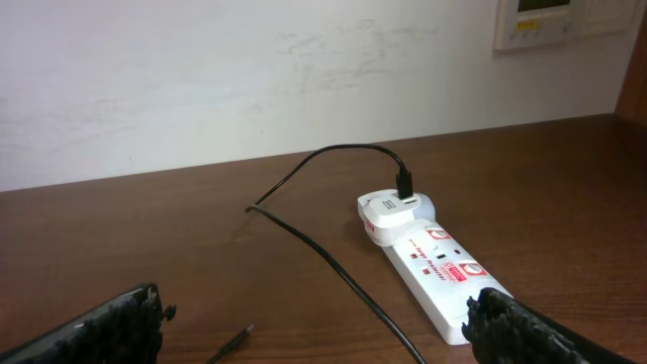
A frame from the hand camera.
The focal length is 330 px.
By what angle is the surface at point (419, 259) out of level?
3 deg.
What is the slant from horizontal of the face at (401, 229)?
72 deg.
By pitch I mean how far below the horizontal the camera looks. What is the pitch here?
29 deg.
